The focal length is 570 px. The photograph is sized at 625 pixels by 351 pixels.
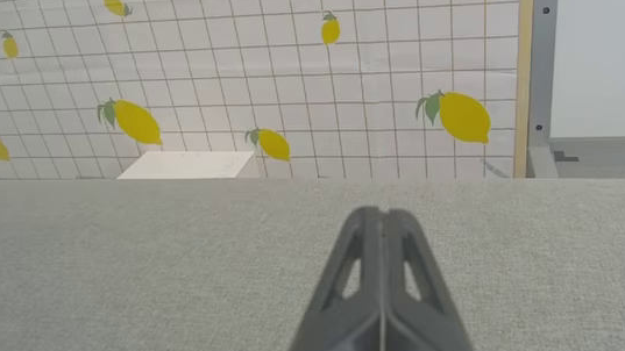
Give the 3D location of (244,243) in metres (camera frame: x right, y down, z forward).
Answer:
(-0.043, 0.045, 0.388)

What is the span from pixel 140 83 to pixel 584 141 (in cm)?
83.6

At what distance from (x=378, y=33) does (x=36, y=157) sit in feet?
2.45

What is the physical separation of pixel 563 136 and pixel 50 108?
3.217ft

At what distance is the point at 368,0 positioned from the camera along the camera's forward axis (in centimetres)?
86.2

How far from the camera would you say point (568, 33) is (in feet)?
3.24

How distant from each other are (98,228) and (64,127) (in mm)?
780

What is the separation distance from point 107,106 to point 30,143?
21.6cm

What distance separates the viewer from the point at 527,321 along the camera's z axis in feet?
0.93

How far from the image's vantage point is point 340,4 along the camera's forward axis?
2.879 feet

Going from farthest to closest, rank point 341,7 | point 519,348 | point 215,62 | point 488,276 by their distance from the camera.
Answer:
1. point 215,62
2. point 341,7
3. point 488,276
4. point 519,348

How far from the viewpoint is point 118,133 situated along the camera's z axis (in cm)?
111.0

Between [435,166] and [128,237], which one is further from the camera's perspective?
[435,166]

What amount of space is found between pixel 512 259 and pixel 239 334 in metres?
0.16

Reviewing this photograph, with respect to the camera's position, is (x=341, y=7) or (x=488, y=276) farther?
(x=341, y=7)

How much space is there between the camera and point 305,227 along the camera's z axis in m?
0.40

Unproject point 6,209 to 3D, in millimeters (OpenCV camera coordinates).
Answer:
(-250, 28, 494)

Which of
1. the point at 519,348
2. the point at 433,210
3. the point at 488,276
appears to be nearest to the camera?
the point at 519,348

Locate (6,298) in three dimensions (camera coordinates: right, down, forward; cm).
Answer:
(-18.6, 7.5, 36.8)

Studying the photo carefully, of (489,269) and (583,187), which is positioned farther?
(583,187)

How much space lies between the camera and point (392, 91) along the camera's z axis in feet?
3.02

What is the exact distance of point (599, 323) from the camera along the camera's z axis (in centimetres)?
27.6

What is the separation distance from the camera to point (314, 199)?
43.8 cm
